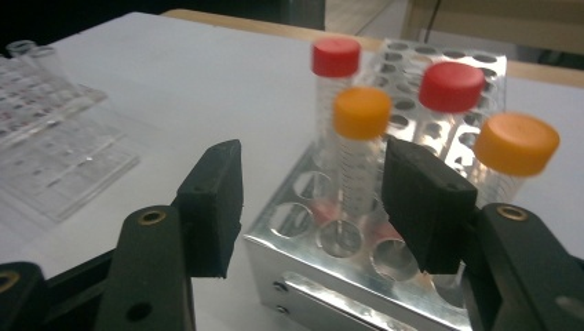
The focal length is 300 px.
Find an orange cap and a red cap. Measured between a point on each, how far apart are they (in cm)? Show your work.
Orange cap: pixel (518, 141), depth ≈ 8.8 cm
Red cap: pixel (453, 80), depth ≈ 10.4 cm
Gap in the image plane ≈ 2.5 cm
Depth gap = 10.4 - 8.8 = 1.6 cm
Straight-line distance = √(gap in the image plane² + depth gap²) = √(2.5² + 1.6²) = 3.0 cm
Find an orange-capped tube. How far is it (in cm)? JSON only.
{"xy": [361, 102], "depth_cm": 10.6}
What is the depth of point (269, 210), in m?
0.142
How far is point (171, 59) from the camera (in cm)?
43.0
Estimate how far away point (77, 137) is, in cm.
23.1
